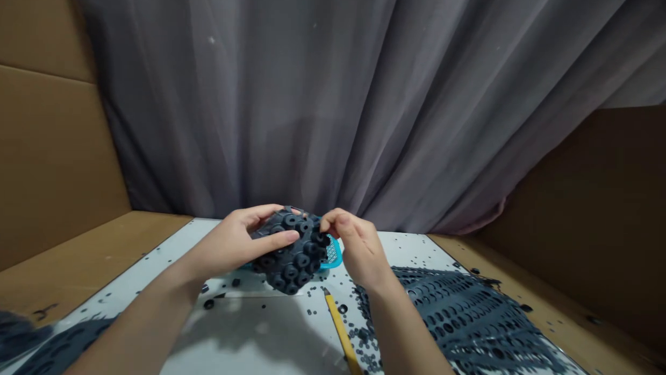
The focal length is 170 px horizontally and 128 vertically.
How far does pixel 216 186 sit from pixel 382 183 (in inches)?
18.64

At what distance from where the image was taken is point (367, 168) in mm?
426

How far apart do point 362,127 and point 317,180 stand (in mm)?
199

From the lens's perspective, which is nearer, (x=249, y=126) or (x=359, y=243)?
(x=359, y=243)

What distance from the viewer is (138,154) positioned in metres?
0.367

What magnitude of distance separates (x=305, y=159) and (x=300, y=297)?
381 millimetres

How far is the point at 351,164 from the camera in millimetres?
432

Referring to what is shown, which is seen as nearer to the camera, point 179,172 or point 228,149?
point 228,149

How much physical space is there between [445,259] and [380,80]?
62.8 centimetres

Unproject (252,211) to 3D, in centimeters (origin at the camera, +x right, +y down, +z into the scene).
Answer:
(-8.8, 3.4, 17.4)

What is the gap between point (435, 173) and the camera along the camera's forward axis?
1.682 feet

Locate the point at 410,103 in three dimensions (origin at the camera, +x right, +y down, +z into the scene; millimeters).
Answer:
(153, -225, 351)

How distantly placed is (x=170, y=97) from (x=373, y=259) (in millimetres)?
512

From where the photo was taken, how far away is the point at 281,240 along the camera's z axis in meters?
0.159

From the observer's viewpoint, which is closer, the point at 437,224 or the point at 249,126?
the point at 249,126

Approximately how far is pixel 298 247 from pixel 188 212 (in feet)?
1.608

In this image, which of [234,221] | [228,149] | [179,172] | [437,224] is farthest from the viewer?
[437,224]

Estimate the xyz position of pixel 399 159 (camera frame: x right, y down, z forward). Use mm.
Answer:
(173, -100, 464)

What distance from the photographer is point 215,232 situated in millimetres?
150

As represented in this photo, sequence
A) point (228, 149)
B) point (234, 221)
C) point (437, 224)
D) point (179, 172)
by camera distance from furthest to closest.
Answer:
point (437, 224), point (179, 172), point (228, 149), point (234, 221)

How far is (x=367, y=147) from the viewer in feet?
1.308

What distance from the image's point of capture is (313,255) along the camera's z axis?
19.0cm

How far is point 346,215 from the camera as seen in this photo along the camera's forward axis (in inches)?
6.90
